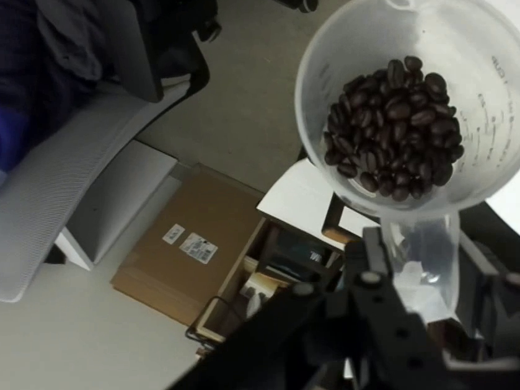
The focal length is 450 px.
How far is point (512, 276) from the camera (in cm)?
13.0
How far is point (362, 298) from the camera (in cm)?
11.8
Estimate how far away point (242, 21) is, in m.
1.64
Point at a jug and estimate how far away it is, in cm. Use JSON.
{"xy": [430, 22], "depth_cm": 16.7}
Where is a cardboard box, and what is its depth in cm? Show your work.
Pixel: (180, 262)
Endpoints: (150, 306), (238, 182)
Apparent span = sqrt((238 - 150)^2 + (306 - 182)^2) = 152 px
True span ≈ 83.9 cm
Distance from the camera = focal length * true span / apparent span = 450 * 83.9 / 152 = 248.4 cm
